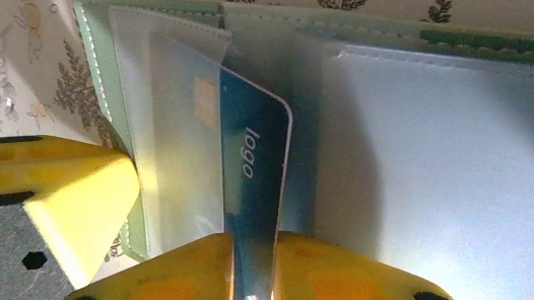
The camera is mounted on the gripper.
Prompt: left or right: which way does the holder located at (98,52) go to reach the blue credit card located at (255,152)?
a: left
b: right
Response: b

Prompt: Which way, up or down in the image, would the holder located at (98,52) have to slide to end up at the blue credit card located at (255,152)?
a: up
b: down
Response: b

